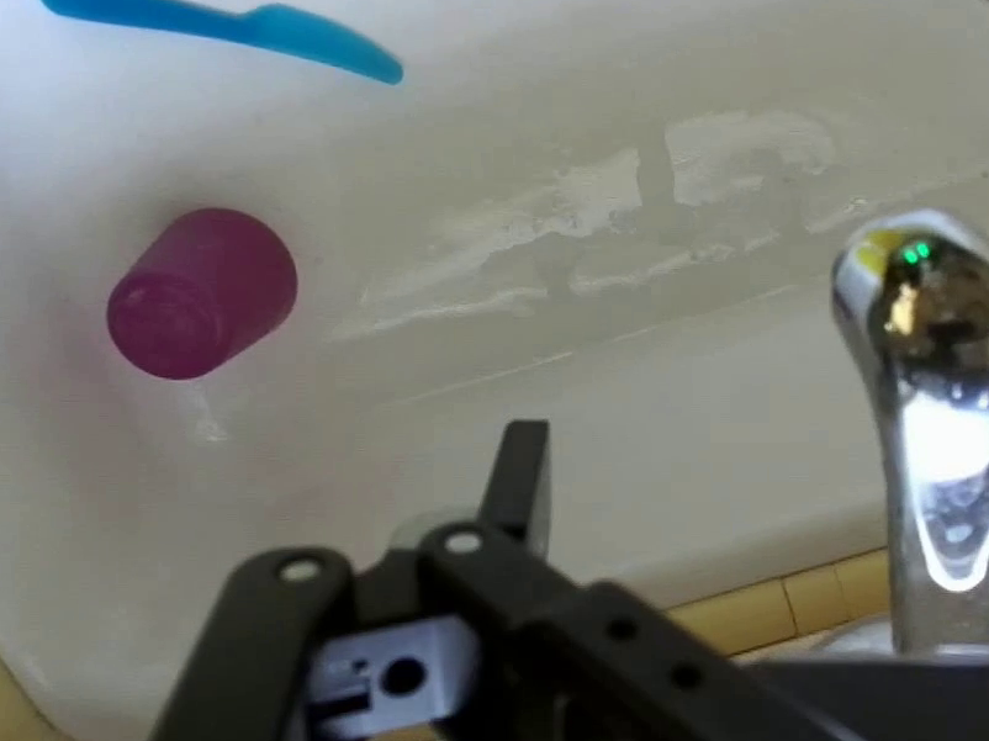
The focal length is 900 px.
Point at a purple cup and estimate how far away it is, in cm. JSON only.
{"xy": [202, 296], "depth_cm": 42.6}
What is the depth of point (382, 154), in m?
0.487
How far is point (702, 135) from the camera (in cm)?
49.8
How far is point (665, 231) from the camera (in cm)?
51.5
